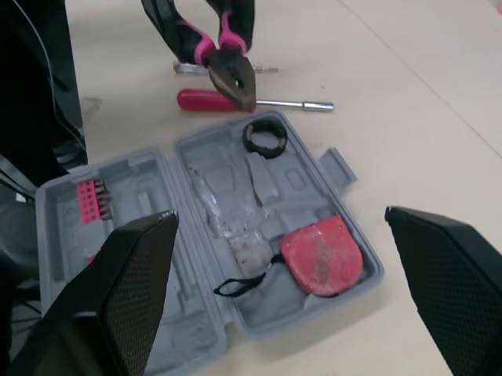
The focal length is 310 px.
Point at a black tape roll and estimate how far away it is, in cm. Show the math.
Pixel: (272, 127)
Edge pixels: (243, 130), (285, 144)
Size in pixels = √((285 − 243)² + (144 − 130)²) = 44 px
Physical size ≈ 4.5 cm
Depth = focal length × physical size ÷ size in pixels = 310 × 4.5 ÷ 44 = 31.7 cm
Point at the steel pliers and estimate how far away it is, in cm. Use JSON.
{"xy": [227, 64], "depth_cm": 20.1}
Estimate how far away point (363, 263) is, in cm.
25.0
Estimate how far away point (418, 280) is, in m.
0.083
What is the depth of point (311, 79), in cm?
38.9
